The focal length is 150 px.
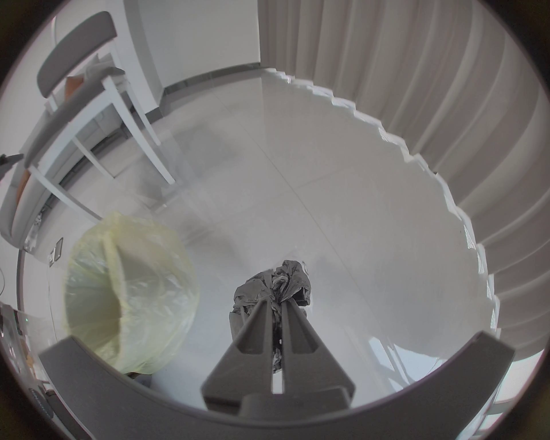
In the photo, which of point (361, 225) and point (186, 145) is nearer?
point (361, 225)

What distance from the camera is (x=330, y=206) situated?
44.9 cm

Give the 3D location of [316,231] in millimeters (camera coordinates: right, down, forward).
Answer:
(118, 30, 413)

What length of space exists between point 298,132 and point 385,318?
77.2 cm

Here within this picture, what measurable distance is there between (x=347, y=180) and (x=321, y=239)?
255 millimetres

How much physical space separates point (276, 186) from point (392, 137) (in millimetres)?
771

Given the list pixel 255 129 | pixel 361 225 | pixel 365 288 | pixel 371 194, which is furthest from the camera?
pixel 255 129

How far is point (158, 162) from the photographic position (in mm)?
401

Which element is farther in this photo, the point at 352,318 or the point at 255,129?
the point at 255,129

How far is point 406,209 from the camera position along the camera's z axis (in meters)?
0.45

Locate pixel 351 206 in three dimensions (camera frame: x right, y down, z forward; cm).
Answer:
(24.9, -4.6, 44.9)

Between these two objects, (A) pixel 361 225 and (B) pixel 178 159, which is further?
(B) pixel 178 159

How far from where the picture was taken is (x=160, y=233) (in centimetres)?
22.9

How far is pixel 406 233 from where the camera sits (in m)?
0.41

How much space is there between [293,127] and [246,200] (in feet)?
1.53

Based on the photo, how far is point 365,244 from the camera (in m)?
0.39

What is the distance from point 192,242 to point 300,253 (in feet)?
1.01

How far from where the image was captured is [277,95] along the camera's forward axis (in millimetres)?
849

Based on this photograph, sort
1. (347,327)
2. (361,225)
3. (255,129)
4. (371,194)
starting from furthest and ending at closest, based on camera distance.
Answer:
1. (255,129)
2. (371,194)
3. (361,225)
4. (347,327)

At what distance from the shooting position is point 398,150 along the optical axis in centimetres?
61.0

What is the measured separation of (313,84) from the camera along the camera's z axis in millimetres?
899

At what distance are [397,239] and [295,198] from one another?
1.198 feet

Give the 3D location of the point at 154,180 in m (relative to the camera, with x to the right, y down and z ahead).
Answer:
(-0.508, -0.170, 0.509)
